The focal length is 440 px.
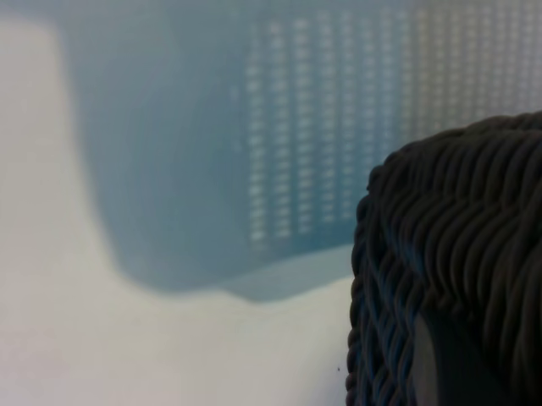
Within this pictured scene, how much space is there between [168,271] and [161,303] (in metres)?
0.02

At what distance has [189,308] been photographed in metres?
0.20

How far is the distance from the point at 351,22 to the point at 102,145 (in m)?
0.11

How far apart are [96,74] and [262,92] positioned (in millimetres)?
63

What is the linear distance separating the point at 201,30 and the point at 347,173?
96mm

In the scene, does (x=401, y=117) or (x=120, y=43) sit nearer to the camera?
(x=120, y=43)

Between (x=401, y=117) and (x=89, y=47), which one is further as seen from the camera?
(x=401, y=117)

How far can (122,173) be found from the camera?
0.542ft

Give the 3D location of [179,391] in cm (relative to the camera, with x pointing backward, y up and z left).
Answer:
(-21.8, -9.9, 4.8)

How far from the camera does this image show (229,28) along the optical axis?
163 mm

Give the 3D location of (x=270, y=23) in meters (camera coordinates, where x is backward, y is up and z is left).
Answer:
(-0.169, 0.065, 0.002)

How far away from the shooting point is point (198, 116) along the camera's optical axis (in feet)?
0.56

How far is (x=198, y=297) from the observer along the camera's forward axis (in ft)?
0.66

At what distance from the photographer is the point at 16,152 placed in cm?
14.6

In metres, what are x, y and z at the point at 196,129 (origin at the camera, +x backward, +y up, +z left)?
(-0.172, 0.024, 0.032)

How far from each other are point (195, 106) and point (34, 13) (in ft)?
0.19

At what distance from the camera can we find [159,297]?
0.19m

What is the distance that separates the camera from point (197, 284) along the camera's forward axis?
19.9 cm

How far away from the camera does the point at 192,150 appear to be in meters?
0.17

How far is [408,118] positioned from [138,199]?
0.13 metres
